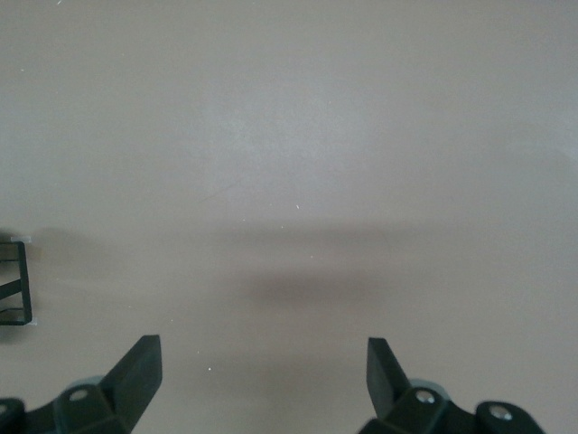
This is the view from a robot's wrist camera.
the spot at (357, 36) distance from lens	50 cm
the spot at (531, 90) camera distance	51 cm
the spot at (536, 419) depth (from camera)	57 cm
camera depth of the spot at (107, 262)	54 cm
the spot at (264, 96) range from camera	51 cm
